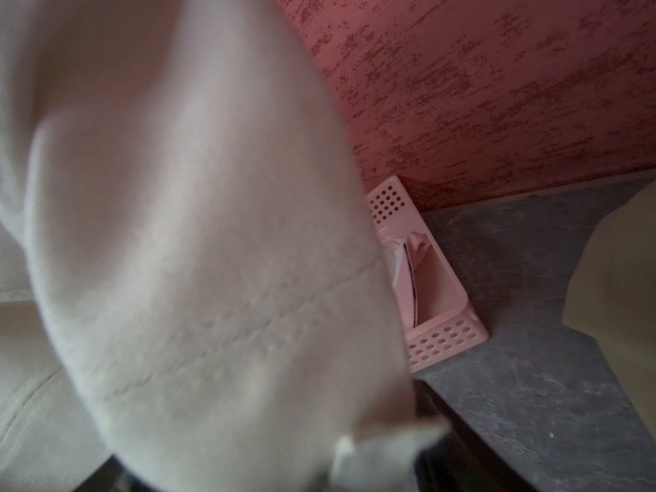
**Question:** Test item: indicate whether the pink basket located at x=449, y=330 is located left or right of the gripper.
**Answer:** right

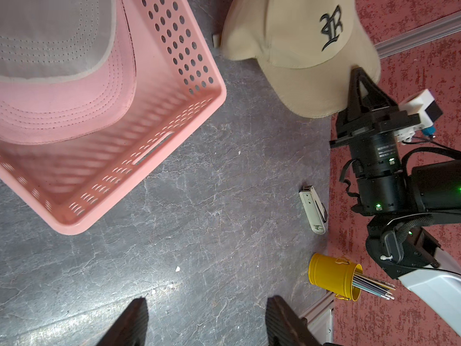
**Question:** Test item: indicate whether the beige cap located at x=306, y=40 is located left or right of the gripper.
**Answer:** right

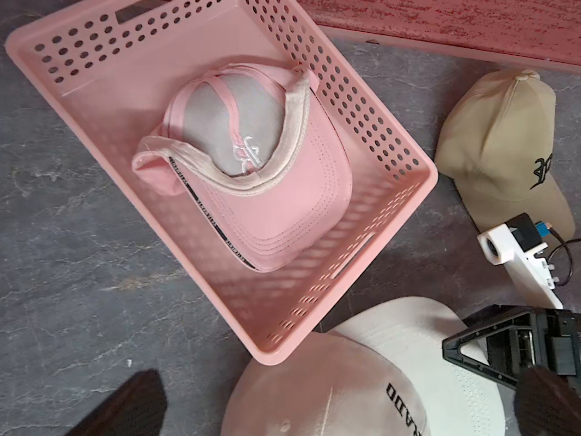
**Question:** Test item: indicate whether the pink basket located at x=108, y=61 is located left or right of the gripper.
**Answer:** left

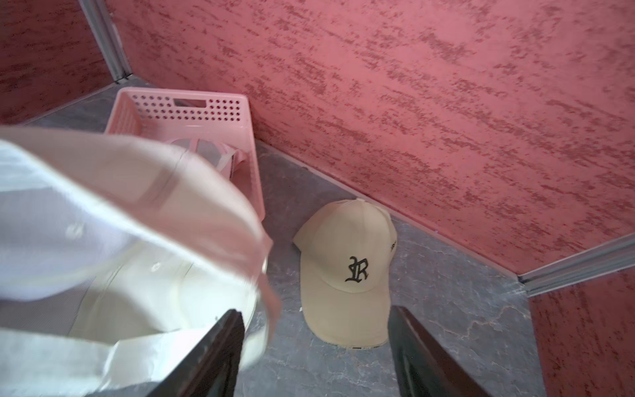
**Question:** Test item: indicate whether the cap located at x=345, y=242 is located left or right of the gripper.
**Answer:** right

